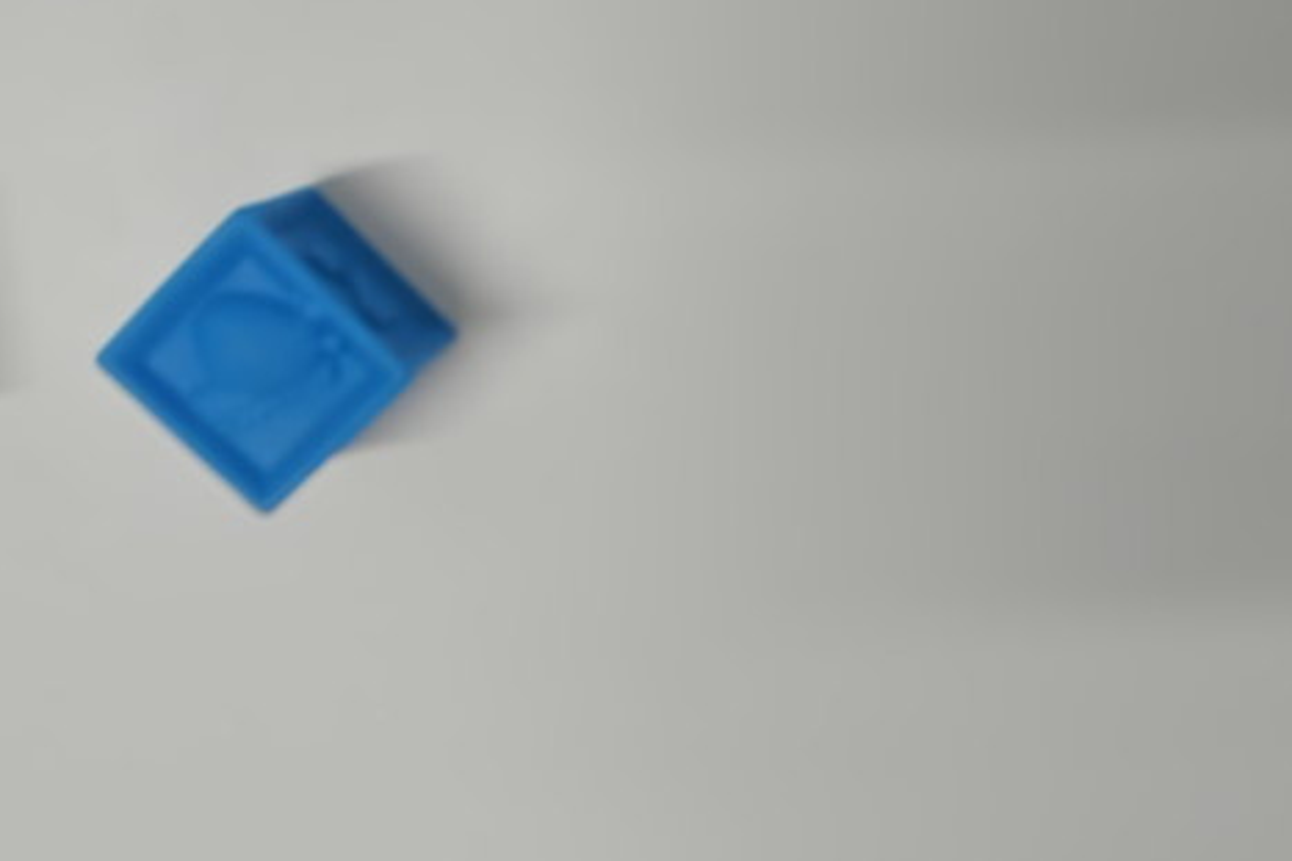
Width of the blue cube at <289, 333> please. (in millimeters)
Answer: 70 mm
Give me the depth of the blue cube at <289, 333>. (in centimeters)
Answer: 33.4 cm
